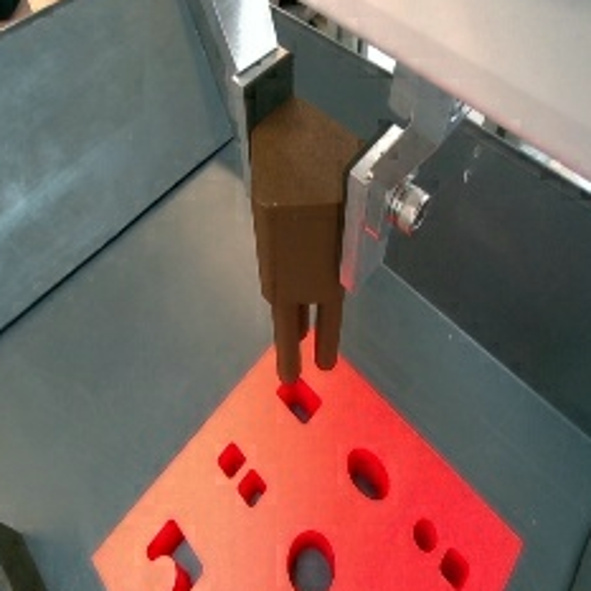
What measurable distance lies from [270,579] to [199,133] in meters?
0.436

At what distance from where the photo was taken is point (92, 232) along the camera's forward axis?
47.6cm

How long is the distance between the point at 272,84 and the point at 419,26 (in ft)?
0.235

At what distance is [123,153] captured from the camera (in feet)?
1.600

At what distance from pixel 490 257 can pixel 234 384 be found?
10.47 inches

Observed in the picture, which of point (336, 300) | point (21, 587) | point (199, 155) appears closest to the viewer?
point (336, 300)

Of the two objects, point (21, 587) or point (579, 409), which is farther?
point (579, 409)

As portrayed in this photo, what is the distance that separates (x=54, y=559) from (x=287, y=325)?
12.14 inches

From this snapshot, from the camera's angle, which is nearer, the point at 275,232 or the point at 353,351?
the point at 275,232

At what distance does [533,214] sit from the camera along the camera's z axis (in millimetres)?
326

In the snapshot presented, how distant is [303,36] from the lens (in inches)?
16.71

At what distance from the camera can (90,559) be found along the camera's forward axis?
0.332 m

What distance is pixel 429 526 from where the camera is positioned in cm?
30.1

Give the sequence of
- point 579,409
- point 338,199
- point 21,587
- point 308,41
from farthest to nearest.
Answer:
point 308,41
point 579,409
point 21,587
point 338,199

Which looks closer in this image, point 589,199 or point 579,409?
point 589,199

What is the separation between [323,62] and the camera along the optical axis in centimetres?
41.8

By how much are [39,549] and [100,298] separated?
7.99 inches

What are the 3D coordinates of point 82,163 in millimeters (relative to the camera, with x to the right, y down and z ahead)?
(-251, -117, 460)

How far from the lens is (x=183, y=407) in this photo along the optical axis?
0.395m

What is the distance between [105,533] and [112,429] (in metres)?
0.073

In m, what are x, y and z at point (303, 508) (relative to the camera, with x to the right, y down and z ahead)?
(0.006, 0.124, 0.304)

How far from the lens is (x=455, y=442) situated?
1.235 ft

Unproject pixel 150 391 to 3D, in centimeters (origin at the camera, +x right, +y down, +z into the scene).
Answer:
(-14.9, 7.4, 40.3)
